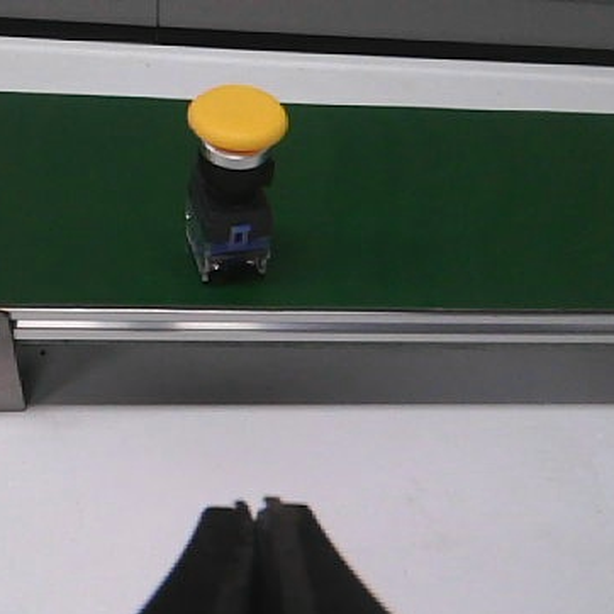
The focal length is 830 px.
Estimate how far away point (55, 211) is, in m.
0.382
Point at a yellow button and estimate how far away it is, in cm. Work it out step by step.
Pixel: (236, 117)
Edge pixels: (189, 118), (287, 118)
Apparent size = 287 - 189 = 98 px
Real size: about 3.8 cm
Distance from the camera = focal length * real size / apparent size = 830 * 3.8 / 98 = 32.2 cm
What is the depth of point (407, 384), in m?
0.427
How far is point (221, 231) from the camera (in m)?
0.341
